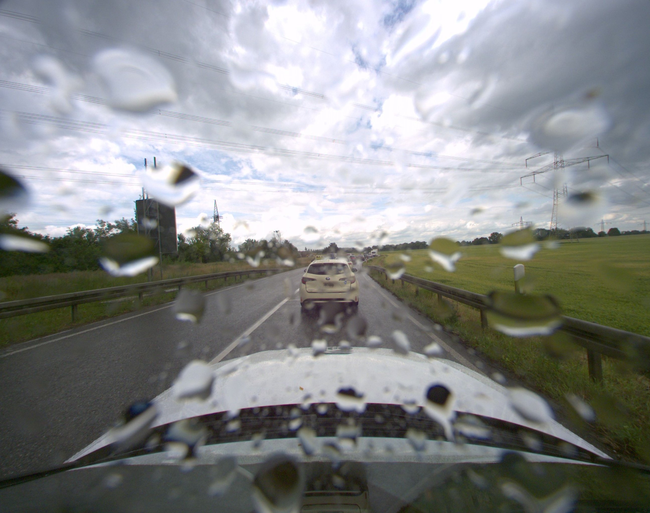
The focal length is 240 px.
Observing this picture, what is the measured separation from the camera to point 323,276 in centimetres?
652

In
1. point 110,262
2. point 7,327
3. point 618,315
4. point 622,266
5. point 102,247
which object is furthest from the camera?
point 102,247

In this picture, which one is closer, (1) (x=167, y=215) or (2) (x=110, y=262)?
(1) (x=167, y=215)

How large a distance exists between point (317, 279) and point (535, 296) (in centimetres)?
1183

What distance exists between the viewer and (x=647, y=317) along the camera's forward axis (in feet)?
25.9

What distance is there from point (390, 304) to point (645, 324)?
293 inches

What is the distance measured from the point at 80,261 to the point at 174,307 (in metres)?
36.8

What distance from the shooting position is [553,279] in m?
16.9

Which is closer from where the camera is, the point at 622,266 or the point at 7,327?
the point at 7,327

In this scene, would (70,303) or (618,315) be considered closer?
(70,303)

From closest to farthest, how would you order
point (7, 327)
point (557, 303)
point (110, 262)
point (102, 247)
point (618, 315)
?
point (7, 327) → point (618, 315) → point (557, 303) → point (110, 262) → point (102, 247)

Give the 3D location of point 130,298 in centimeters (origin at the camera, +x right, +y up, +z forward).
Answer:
(-749, -162, 916)

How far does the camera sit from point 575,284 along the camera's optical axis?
14.6 m

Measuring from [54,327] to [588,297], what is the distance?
19591 millimetres

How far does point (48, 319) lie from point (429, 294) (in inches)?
438

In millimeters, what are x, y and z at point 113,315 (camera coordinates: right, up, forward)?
(-5906, -1625, 6641)

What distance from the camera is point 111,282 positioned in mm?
14613

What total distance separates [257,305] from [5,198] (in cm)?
1339

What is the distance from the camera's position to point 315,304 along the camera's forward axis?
7.05 meters

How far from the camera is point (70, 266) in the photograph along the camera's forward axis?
2990cm

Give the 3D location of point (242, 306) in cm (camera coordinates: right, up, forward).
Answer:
(-281, -162, 782)

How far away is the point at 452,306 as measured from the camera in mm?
6198

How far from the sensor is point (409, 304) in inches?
293
